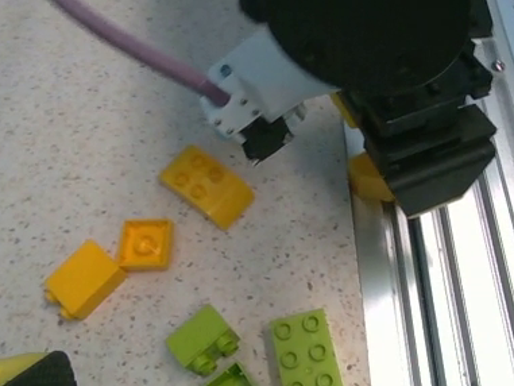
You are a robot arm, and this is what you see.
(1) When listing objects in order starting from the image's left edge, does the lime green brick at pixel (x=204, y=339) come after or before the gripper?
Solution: Before
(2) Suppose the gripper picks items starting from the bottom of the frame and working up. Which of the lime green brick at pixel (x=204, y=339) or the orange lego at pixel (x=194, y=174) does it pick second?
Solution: The orange lego
